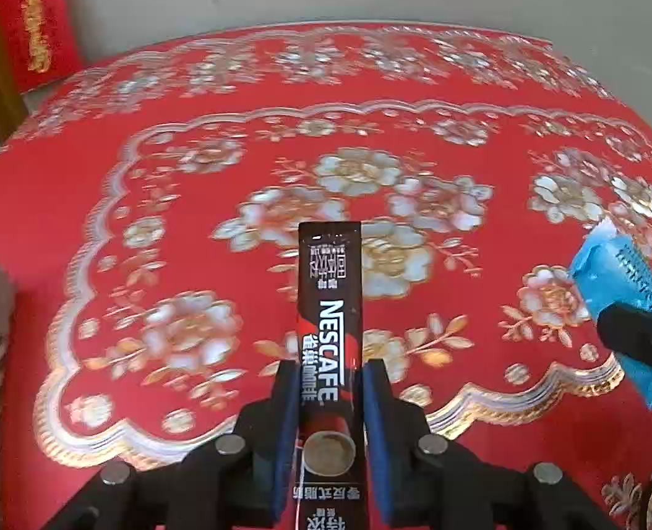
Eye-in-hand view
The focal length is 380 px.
1. How far is the point at (x=338, y=8) located from the point at (x=159, y=374)?
(A) 59.6 centimetres
(B) 34.9 centimetres
A
2. By what amount is the point at (x=574, y=15) deeper than the point at (x=341, y=113)?
(A) 30.0 centimetres
(B) 20.3 centimetres
B
3. The point at (x=338, y=8) — depth?
(A) 78.7 centimetres
(B) 51.5 centimetres
(C) 120.2 centimetres
(D) 33.7 centimetres
B
4. the depth at the point at (x=63, y=353)?
(A) 16.2 centimetres
(B) 27.5 centimetres
A
5. Depth reading at the point at (x=56, y=211)?
(A) 23.5 centimetres
(B) 34.6 centimetres
A
